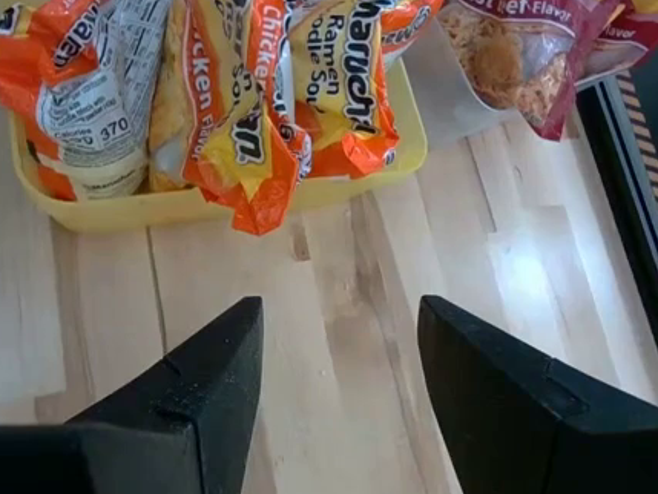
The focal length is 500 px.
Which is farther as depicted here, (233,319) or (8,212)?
(8,212)

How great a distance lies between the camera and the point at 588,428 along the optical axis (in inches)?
2.39

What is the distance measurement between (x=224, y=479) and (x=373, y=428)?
21.4 centimetres

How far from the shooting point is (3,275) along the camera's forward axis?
216 millimetres

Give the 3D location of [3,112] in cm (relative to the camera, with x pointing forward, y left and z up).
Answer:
(23.3, 15.8, 6.5)

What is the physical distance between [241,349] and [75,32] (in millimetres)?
148

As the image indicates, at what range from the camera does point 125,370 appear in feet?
0.75

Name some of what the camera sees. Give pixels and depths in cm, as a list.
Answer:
- yellow tray (158, 209): 21.0 cm

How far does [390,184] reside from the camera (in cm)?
32.1

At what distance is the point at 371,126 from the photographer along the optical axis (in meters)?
0.22

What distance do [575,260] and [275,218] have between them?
11.39 inches

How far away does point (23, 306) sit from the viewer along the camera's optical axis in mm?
217

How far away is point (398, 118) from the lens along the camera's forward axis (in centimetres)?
26.4

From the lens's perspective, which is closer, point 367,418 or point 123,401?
point 123,401

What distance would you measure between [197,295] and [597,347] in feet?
0.93

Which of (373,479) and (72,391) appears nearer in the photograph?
(72,391)

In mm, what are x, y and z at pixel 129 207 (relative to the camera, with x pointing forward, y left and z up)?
(197, 81, 16)

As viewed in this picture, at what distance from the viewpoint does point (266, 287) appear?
26.8 centimetres
